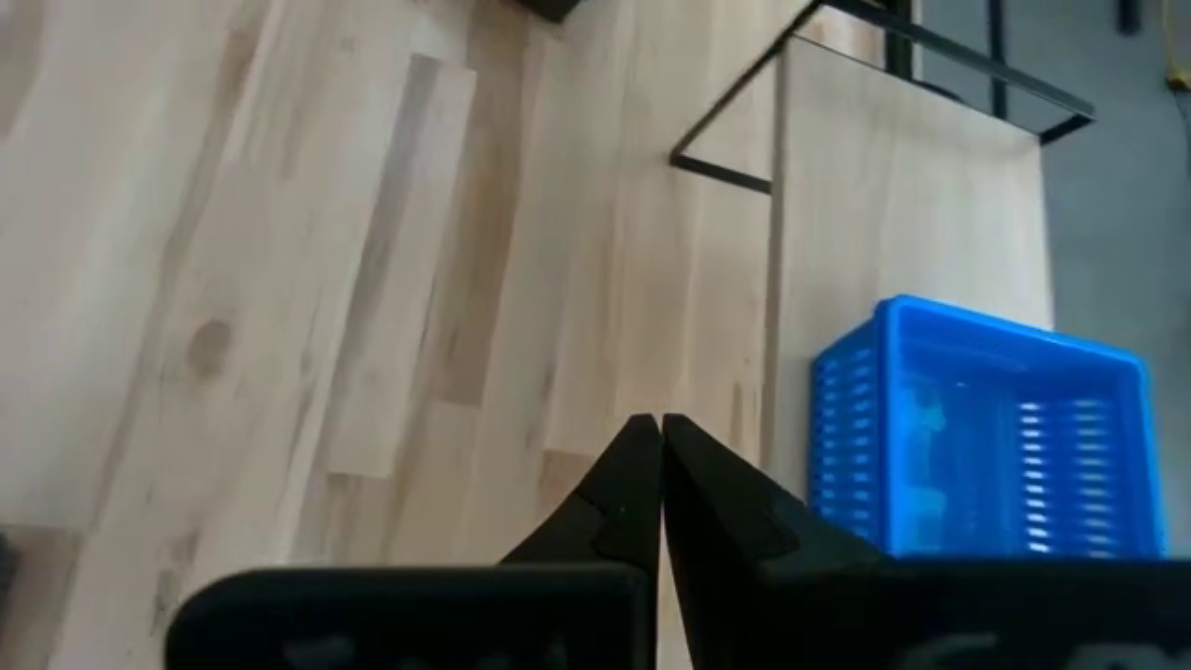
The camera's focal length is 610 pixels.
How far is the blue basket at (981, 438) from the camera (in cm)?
29.0
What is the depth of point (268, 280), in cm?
34.7
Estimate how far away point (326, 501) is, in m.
0.34
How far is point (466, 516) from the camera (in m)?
0.36
